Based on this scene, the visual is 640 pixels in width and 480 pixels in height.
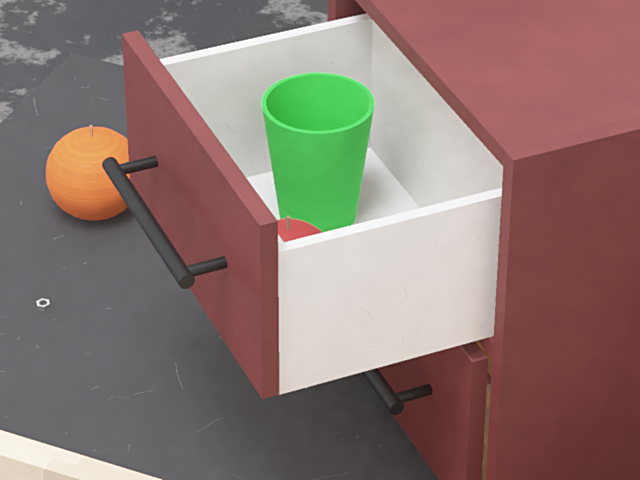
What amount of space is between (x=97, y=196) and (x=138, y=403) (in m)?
0.22

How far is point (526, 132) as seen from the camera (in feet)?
5.01

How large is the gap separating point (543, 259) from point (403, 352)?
11.0cm

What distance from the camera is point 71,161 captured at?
195.8 cm

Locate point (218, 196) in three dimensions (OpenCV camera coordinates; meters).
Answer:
(-0.064, -0.027, 1.536)

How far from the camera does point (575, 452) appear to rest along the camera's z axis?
5.485 feet

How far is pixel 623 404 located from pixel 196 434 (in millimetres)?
321

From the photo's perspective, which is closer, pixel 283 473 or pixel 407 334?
pixel 407 334

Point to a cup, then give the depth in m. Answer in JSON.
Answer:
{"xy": [318, 146], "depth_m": 1.637}

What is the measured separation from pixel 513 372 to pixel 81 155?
0.50 meters

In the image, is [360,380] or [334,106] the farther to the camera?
[360,380]

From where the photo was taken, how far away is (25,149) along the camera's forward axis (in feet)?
6.84

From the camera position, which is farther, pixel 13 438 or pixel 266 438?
pixel 266 438

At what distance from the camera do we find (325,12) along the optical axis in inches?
146.53

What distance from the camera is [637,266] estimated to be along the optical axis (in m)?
1.60

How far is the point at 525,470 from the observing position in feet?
5.45

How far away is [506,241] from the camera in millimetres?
1541

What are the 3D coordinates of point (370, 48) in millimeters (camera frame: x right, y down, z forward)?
(36, -136, 1734)
